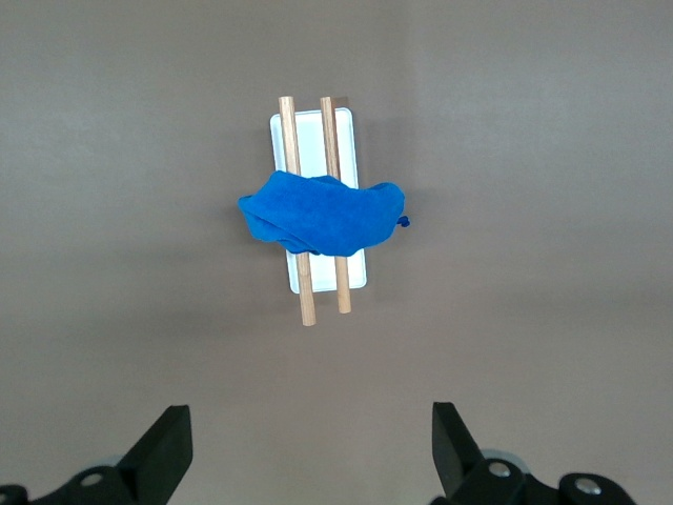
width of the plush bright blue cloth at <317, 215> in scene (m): 0.080
